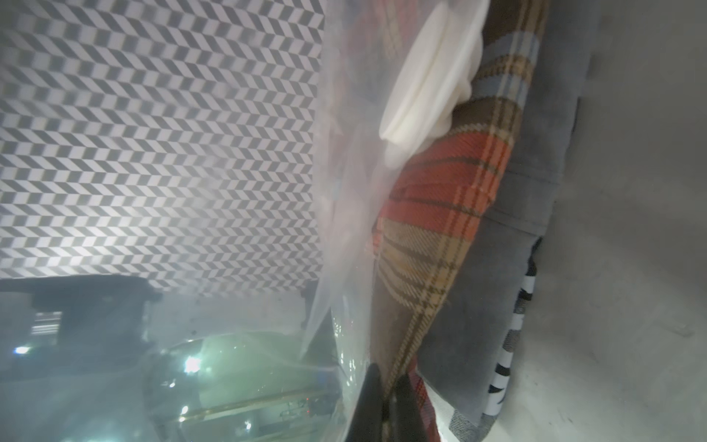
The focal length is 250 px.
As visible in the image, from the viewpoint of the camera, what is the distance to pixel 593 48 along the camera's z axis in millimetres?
106

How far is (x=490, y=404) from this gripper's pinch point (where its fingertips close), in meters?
0.094

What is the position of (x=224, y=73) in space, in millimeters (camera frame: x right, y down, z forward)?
(-196, -209, 367)

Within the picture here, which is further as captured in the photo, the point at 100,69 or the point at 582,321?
the point at 100,69

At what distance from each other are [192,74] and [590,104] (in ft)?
1.463

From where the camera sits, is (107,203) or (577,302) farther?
(107,203)

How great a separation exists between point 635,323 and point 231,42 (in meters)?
0.477

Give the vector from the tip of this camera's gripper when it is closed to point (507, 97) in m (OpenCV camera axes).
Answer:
(0.040, -0.086, -0.021)

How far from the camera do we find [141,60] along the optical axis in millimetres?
334

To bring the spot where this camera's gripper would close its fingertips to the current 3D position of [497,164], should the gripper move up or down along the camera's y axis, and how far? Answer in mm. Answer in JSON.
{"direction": "up", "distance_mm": 68}

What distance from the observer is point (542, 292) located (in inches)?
5.21

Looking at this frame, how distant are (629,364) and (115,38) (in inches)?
21.55

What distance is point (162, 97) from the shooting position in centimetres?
35.9

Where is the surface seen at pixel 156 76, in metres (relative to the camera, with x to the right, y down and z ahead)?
(-0.279, -0.194, 0.345)

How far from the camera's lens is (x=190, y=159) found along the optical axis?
0.410m

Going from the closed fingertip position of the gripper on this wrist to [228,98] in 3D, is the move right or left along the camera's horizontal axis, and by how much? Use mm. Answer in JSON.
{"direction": "left", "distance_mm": 204}

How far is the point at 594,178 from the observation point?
0.109 m

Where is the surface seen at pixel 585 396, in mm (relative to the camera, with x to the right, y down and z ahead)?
(107, 75, 115)

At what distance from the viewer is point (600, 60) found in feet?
0.344

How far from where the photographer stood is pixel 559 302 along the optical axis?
4.93 inches

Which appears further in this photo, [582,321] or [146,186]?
[146,186]

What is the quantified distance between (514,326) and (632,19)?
0.432 ft

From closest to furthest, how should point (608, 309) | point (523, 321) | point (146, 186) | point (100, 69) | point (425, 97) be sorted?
point (425, 97)
point (608, 309)
point (523, 321)
point (100, 69)
point (146, 186)

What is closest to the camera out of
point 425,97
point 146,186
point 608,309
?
point 425,97

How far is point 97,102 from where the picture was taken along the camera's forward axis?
0.340 m

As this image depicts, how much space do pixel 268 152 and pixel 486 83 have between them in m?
0.430

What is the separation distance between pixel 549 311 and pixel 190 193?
0.507 meters
